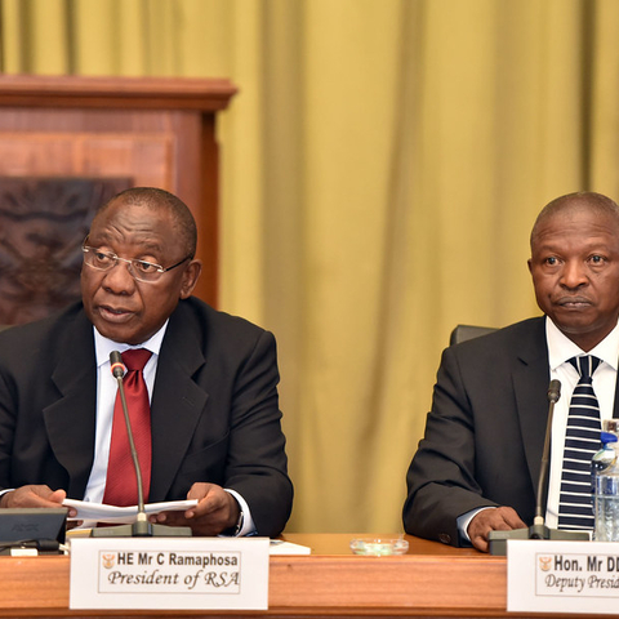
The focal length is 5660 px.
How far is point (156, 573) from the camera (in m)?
8.117
